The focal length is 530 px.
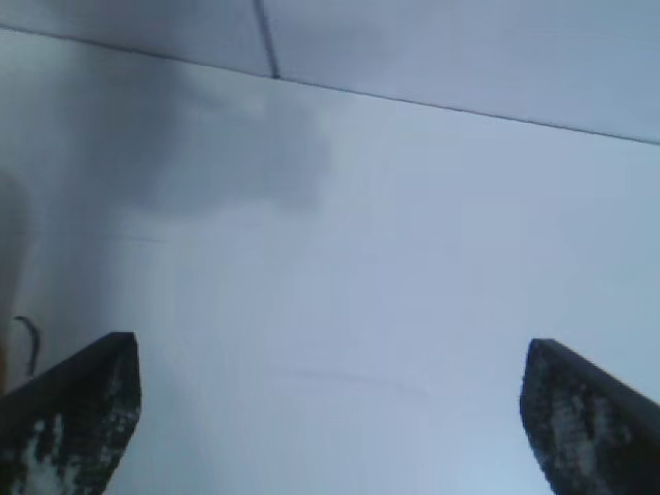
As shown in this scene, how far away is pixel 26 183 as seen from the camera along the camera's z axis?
0.325 metres

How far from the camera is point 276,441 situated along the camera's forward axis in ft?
1.000

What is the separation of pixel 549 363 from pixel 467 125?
242mm

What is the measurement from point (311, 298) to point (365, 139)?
103mm

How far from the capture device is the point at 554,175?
1.063 ft

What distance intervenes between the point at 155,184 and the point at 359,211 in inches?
4.96

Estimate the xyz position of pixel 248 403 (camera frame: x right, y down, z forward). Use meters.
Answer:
(-0.049, 0.097, 0.308)

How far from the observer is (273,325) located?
12.33 inches

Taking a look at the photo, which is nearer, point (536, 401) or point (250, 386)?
point (536, 401)

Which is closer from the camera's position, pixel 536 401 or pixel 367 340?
pixel 536 401

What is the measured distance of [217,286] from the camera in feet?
1.039

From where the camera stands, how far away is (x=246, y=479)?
302 millimetres

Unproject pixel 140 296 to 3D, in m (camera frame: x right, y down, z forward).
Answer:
(-0.115, 0.036, 0.316)

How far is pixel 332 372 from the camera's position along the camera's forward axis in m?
0.309

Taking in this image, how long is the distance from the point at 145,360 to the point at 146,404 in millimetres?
25

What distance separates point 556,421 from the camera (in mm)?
107

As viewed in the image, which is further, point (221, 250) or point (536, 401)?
point (221, 250)

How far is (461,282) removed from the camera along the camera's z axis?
1.035 feet

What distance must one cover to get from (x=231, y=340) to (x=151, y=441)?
7.2 centimetres

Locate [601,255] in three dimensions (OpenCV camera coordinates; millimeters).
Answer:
(160, 11, 317)

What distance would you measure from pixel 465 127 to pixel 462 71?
49 mm
